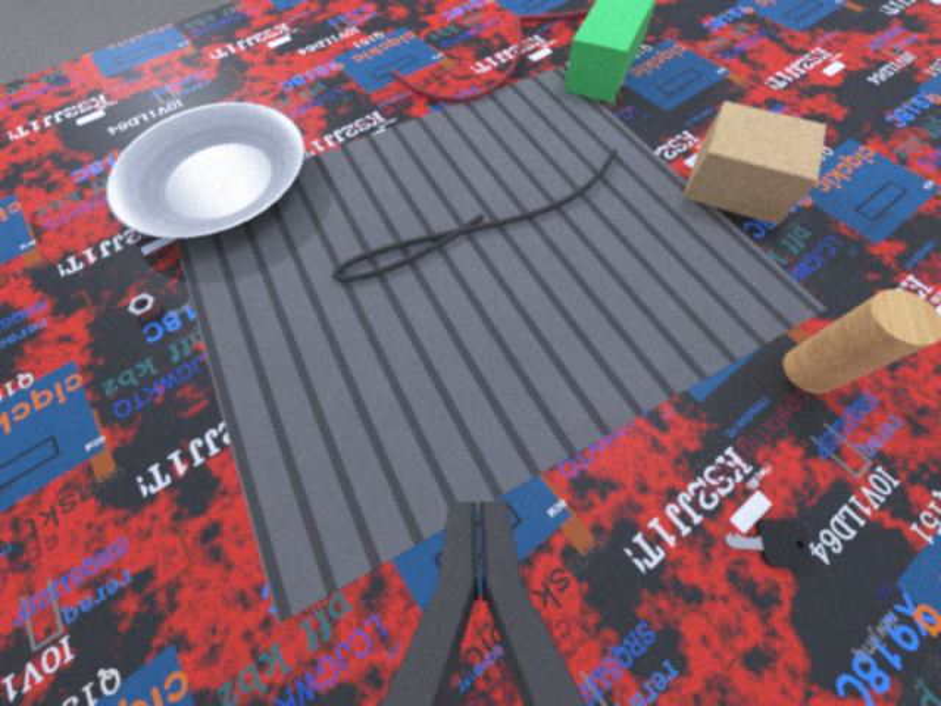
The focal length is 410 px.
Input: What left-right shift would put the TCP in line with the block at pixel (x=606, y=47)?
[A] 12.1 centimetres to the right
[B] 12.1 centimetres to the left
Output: [A]
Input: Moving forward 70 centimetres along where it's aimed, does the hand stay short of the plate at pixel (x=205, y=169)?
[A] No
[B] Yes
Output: [A]
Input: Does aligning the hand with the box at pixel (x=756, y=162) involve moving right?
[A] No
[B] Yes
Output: [B]
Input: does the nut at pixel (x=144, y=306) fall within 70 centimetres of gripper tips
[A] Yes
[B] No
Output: [A]
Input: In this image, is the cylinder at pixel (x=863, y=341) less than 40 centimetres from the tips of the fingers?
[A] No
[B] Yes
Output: [B]
